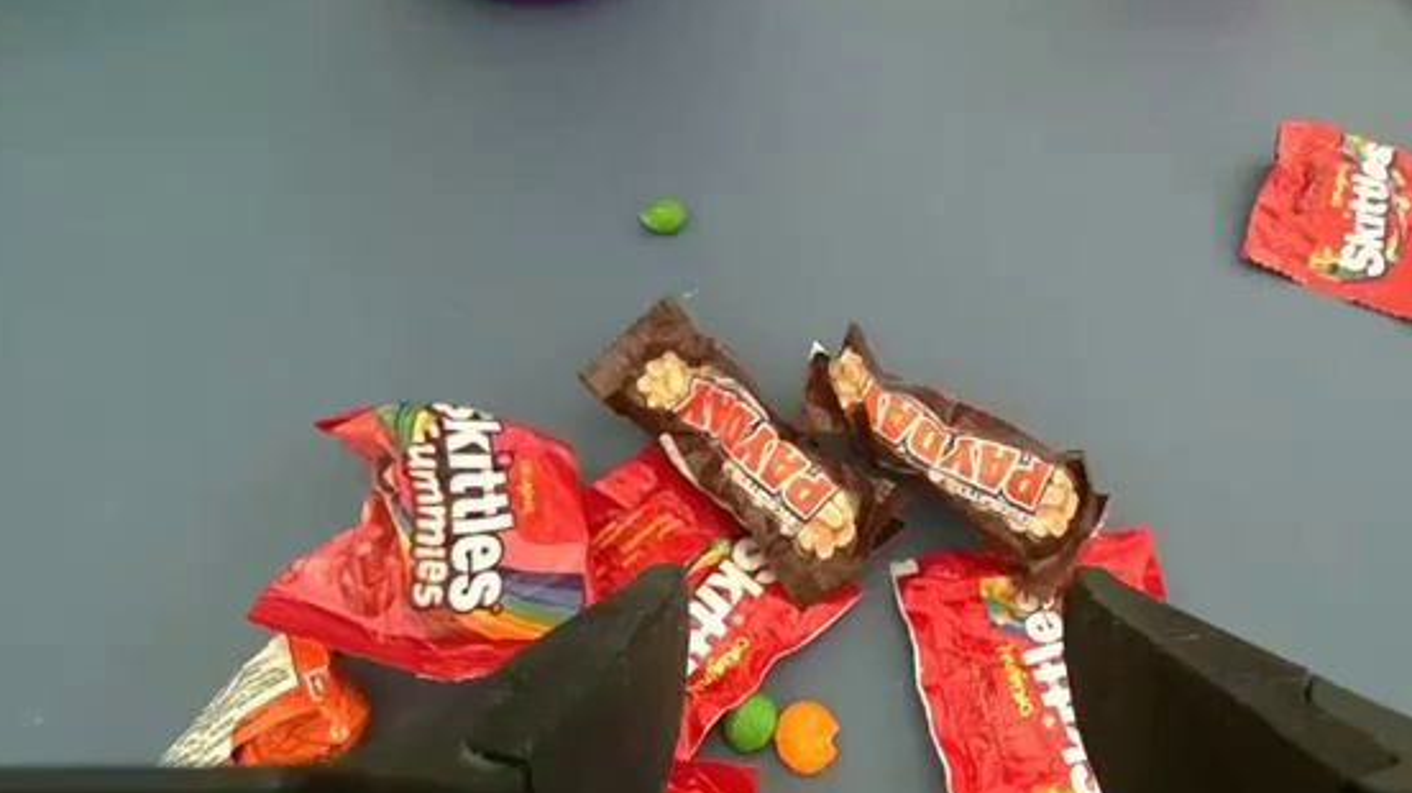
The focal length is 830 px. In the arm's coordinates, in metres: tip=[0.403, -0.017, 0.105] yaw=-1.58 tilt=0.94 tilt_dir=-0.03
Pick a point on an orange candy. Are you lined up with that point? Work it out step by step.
Orange candy: at (809, 727)
Spot straight below the gripper: (838, 776)
Error right in the image ≈ -0.007 m
Error up in the image ≈ 0.010 m
Image right, in the arm's axes = (cos(yaw), sin(yaw)) = (cos(-1.58), sin(-1.58)) = (-0.009, -1.000)
Image up, in the arm's axes = (-sin(yaw), cos(yaw)) = (1.000, -0.009)
Move = error right · image right + error up · image up = -0.007 · (-0.009, -1.000) + 0.010 · (1.000, -0.009) = (0.010, 0.007) m
Target = tip + move = (0.403, -0.017) + (0.010, 0.007) = (0.413, -0.010) m
Length of the move = √(0.010² + 0.007²) = 0.012 m
Lined up (within 0.02 m)? 0.012 < 0.02, so yes
